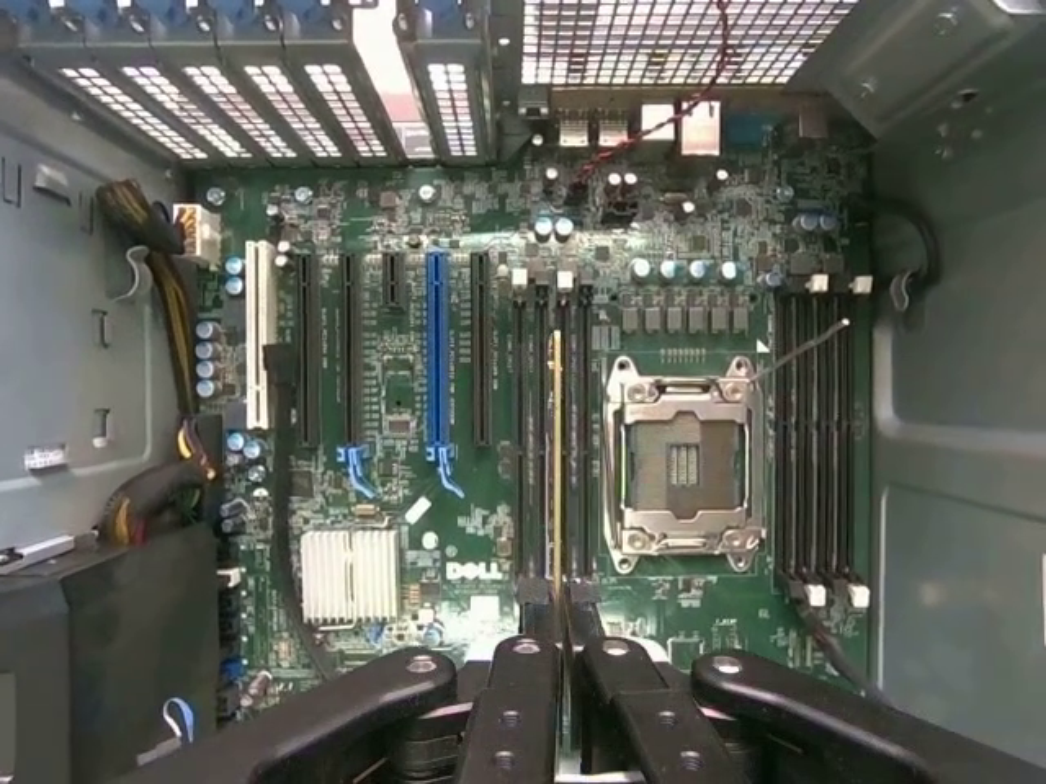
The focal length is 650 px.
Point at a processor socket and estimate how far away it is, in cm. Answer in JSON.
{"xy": [685, 467], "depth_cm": 30.6}
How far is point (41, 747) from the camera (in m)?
0.187
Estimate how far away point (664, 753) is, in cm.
7.6
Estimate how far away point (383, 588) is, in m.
0.302
